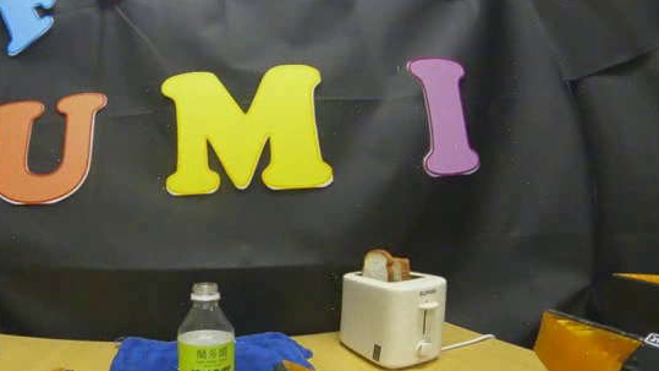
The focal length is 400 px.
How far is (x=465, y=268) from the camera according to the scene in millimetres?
859

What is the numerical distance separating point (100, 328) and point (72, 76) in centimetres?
65.1

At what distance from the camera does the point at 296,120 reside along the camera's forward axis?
797mm

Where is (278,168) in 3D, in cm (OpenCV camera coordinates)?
(-10.0, -3.8, 76.7)

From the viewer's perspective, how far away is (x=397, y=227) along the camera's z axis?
0.848 meters

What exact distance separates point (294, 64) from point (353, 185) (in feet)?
1.045

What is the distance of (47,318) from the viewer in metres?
0.600

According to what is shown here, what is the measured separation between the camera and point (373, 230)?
0.816 meters

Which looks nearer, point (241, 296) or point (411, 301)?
point (411, 301)

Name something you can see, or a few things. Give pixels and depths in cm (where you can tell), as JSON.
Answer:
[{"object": "water bottle", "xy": [206, 363]}, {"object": "folded blue cloth", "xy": [143, 359], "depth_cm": 53.6}, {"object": "white toaster", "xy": [393, 317], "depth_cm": 57.0}]

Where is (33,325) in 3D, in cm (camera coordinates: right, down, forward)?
(-59.1, 33.9, 59.0)

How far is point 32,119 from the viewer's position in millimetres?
668

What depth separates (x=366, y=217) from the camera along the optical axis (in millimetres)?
810

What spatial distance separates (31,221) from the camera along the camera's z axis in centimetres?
62.0

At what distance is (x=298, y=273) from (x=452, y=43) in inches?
29.74

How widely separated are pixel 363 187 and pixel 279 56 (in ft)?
1.189

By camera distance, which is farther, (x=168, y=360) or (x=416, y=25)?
(x=416, y=25)

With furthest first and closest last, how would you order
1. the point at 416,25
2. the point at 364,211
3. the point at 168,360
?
the point at 416,25, the point at 364,211, the point at 168,360
